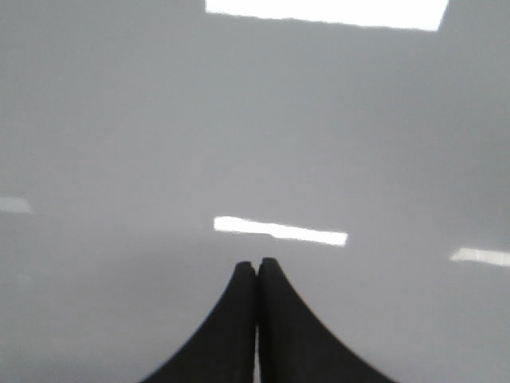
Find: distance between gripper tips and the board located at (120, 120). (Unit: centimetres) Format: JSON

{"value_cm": 13.2}

